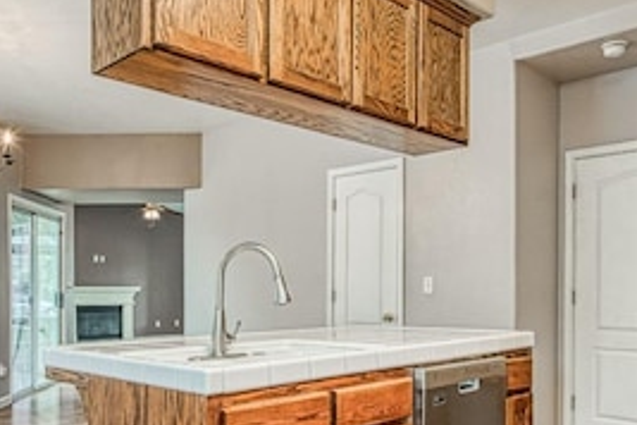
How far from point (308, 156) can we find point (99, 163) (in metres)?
2.29

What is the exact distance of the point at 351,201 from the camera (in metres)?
5.41

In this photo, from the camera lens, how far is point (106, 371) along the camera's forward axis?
1977mm

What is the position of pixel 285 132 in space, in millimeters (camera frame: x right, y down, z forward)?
(-307, -651, 6073)

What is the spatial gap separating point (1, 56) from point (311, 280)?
279 cm

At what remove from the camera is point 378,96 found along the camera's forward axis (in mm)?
2869

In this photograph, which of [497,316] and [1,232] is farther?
[1,232]

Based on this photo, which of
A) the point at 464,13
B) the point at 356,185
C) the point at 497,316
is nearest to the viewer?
the point at 464,13

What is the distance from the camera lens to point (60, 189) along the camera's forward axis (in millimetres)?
6875

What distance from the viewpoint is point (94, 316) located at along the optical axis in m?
9.46

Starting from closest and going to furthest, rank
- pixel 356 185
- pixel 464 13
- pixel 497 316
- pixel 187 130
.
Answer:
1. pixel 464 13
2. pixel 497 316
3. pixel 356 185
4. pixel 187 130

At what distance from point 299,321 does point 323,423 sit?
384 centimetres

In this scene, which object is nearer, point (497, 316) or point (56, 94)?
point (497, 316)

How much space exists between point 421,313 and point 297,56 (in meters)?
2.76

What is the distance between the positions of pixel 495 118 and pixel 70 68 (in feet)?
9.50

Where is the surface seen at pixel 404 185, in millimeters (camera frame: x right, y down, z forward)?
(581, -168, 5026)

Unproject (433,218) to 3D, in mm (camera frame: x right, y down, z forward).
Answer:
(755, 63, 4844)

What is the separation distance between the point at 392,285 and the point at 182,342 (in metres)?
2.63

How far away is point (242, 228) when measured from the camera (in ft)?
20.8

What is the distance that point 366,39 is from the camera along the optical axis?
9.26ft

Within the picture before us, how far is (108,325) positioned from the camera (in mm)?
9593

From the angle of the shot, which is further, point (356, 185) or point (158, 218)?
point (158, 218)

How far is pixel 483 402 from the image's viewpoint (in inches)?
105
